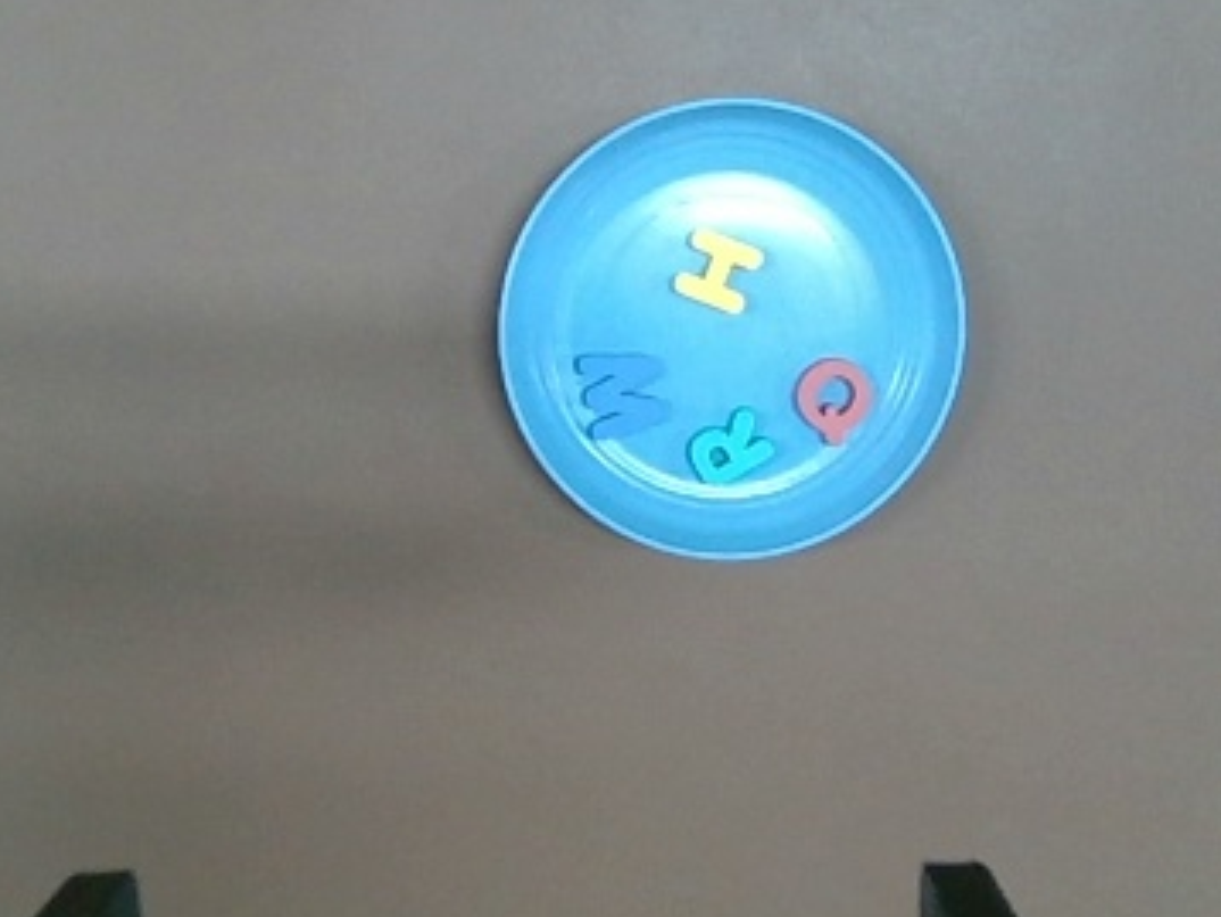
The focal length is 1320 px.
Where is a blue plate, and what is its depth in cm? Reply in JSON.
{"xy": [731, 298], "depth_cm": 57.4}
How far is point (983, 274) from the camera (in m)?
0.577
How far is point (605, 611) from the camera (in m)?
0.604
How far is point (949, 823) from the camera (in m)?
0.625
